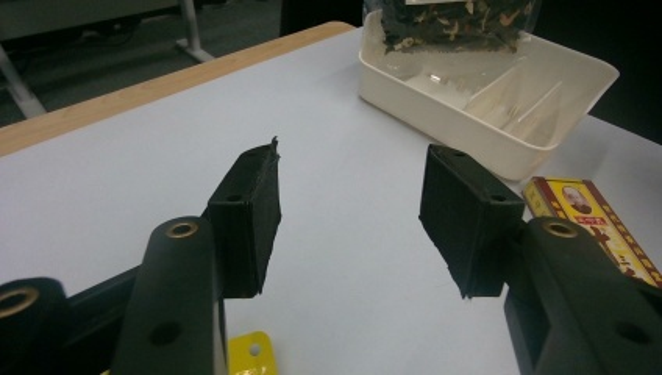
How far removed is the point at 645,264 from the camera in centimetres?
25.7

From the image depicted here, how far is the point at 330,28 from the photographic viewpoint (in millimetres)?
598

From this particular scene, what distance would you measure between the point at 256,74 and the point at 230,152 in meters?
0.154

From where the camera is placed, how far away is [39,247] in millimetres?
236

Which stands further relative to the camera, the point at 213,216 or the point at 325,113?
the point at 325,113

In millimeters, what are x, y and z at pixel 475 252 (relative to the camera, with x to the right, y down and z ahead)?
(35, 16, 82)

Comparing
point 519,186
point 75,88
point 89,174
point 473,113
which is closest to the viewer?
point 89,174

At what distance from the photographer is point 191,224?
76 millimetres

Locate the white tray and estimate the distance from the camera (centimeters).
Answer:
(547, 117), 36.8 centimeters

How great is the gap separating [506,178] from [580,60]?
15.2cm

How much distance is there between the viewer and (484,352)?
221mm

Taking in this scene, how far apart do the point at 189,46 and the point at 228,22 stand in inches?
19.86

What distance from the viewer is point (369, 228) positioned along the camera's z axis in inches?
11.07

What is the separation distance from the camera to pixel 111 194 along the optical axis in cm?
27.5

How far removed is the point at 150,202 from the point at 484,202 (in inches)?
10.55

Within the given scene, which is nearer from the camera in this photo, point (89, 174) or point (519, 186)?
point (89, 174)

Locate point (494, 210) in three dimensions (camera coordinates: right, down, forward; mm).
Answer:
(37, 5, 77)

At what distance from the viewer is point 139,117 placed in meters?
0.347

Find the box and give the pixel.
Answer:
(594, 230)
